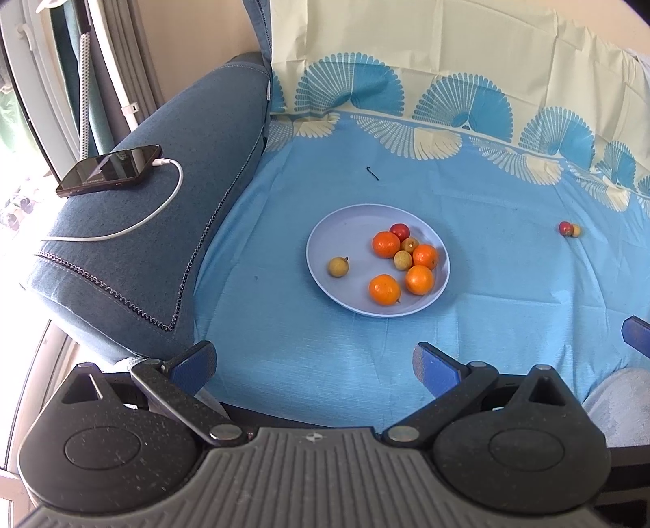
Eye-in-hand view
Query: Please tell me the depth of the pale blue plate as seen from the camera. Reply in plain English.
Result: The depth is 43.7 cm.
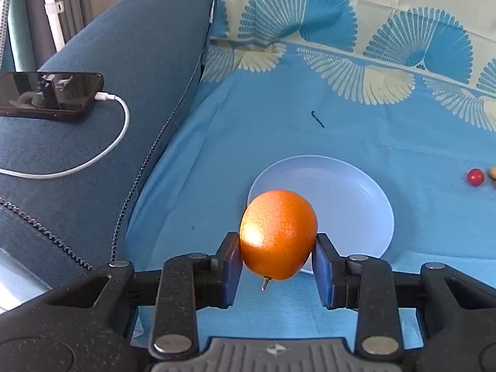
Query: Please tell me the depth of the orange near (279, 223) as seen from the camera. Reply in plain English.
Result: The depth is 13.1 cm.
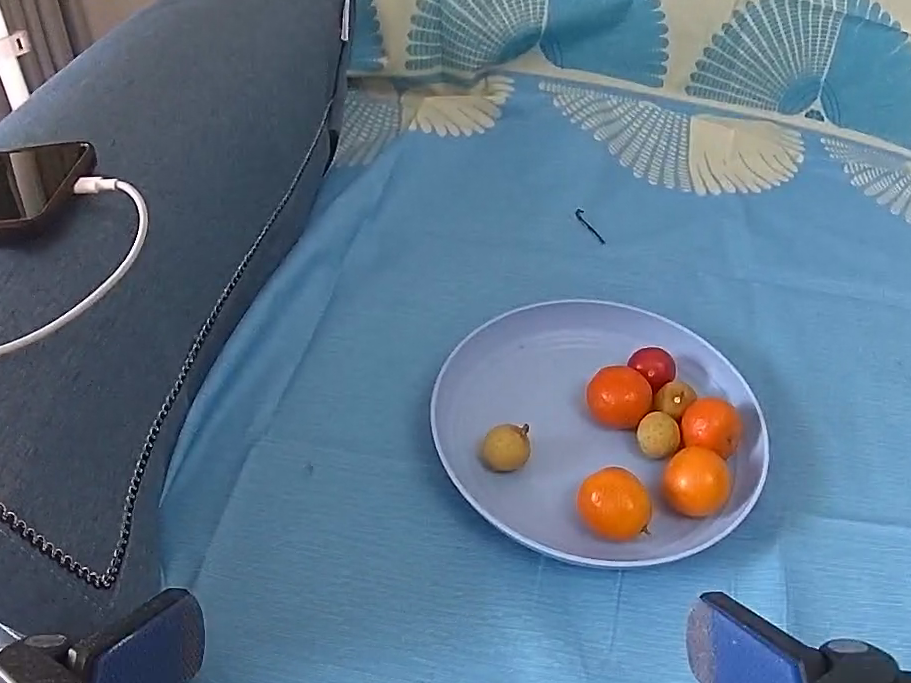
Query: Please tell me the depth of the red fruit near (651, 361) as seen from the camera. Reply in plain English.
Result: The depth is 44.0 cm.
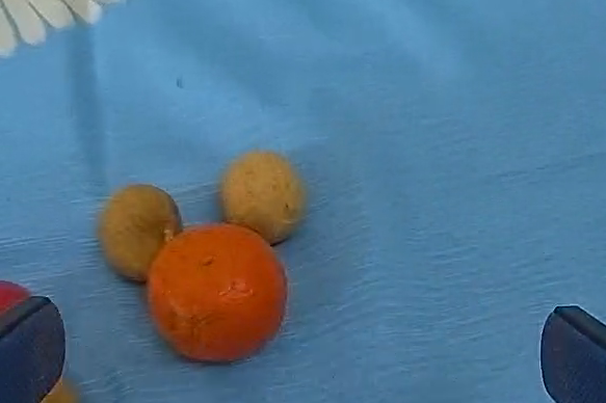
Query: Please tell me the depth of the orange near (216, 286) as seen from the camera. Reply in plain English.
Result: The depth is 19.5 cm.
